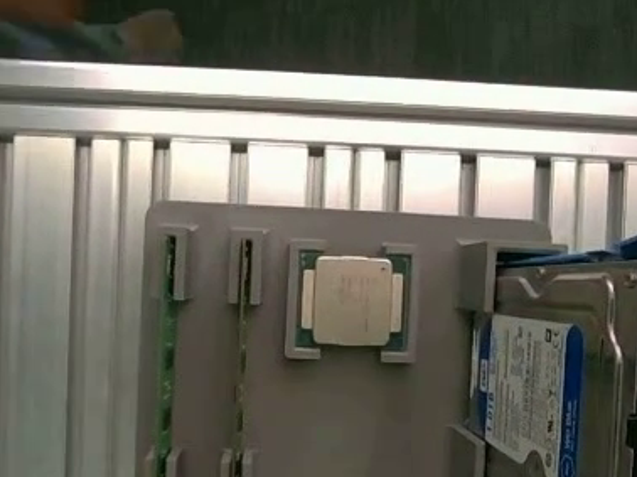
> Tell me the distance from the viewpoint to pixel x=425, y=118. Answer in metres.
That's 0.36 m.
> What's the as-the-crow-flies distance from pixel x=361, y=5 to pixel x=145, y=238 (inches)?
About 40 in.
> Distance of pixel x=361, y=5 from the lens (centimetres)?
Maybe 124 cm.
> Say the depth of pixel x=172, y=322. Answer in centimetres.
Estimated at 32 cm.
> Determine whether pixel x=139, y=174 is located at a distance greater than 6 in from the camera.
Yes.
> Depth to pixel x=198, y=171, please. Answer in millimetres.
344 mm from the camera.
